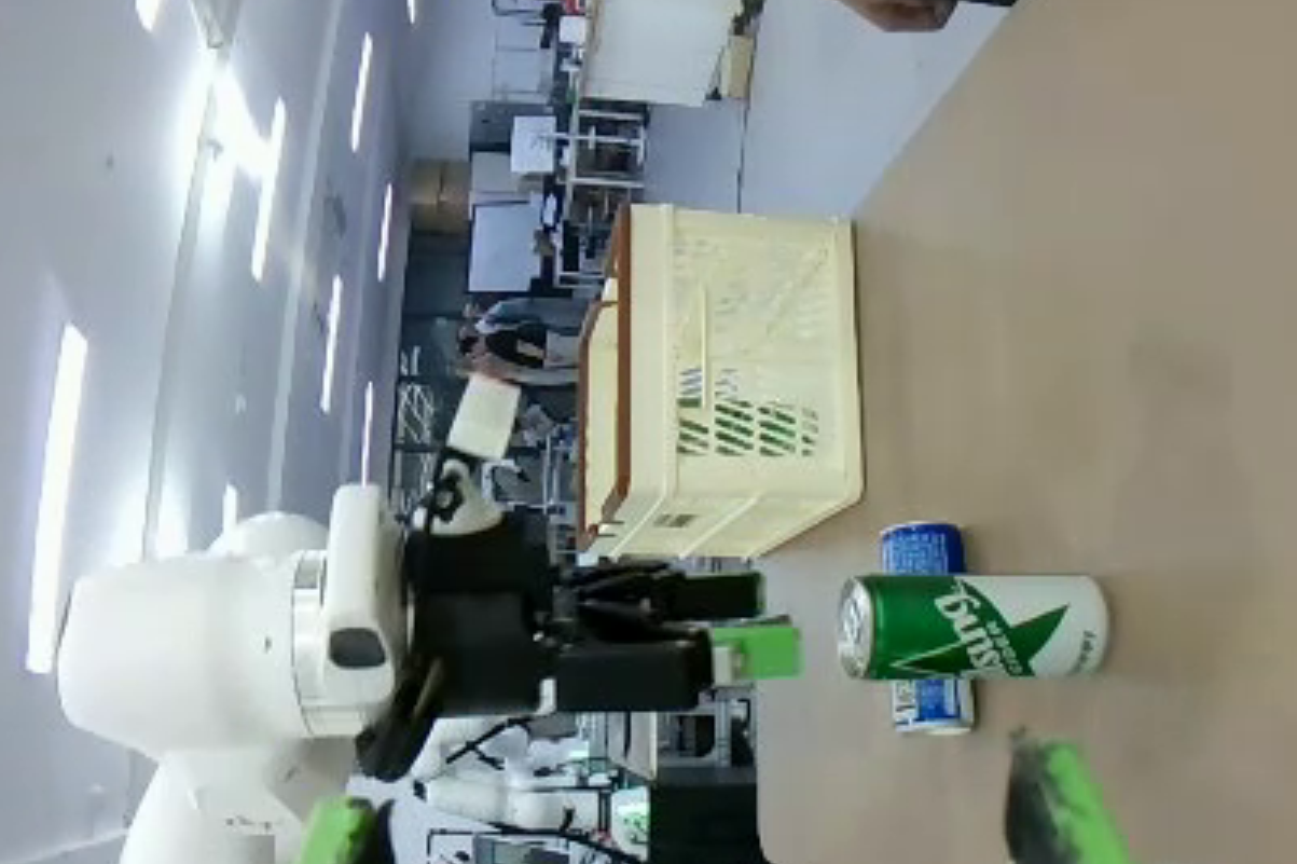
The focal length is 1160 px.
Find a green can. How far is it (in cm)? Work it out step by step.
Position in the image: (904, 626)
Opposite edges: (973, 577), (973, 677)
Size in the image = 677 − 577 = 100 px
Real size ≈ 5.1 cm
Distance = focal length × real size ÷ size in the image = 1160 × 5.1 ÷ 100 = 59.2 cm
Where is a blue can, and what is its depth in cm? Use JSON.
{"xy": [933, 707], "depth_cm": 74.2}
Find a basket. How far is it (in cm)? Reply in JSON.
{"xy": [719, 364], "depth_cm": 94.9}
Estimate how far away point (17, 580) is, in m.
2.66
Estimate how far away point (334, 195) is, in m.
4.69
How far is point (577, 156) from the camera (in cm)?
480.8
